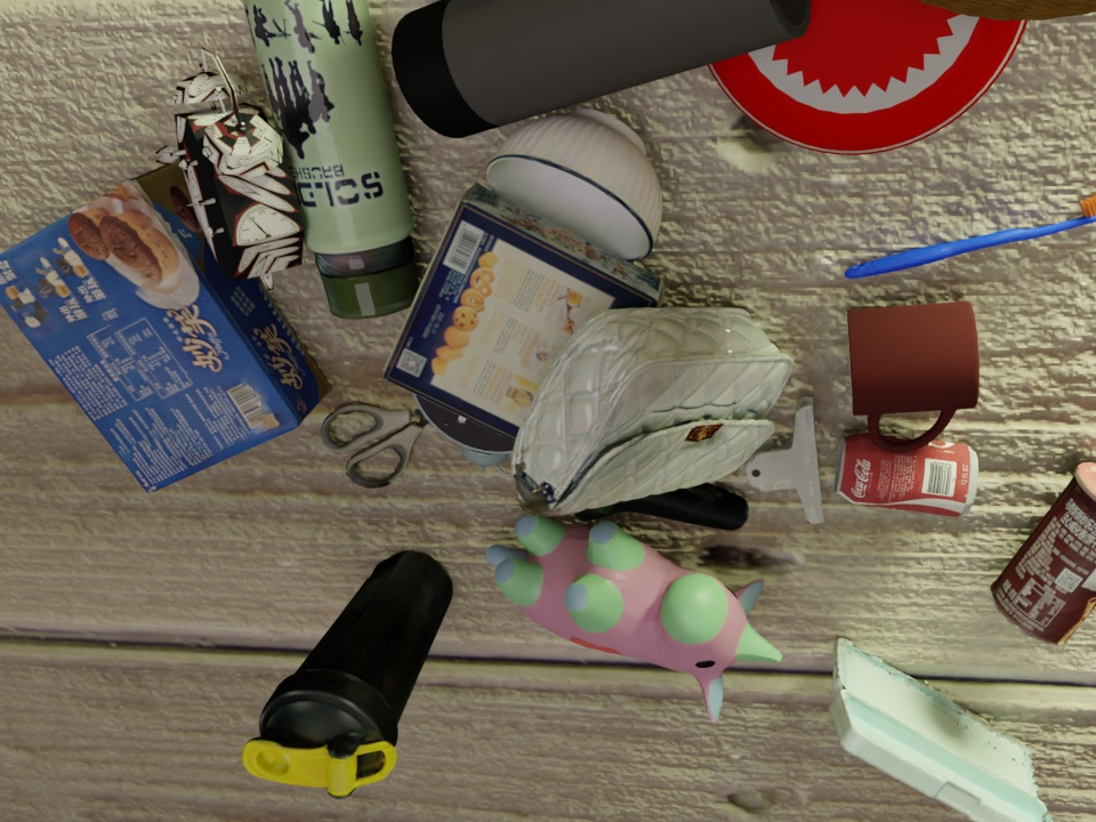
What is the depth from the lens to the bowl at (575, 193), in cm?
68.4
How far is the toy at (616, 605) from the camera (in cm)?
82.4
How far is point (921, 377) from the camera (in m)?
0.686
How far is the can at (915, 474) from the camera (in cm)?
76.9
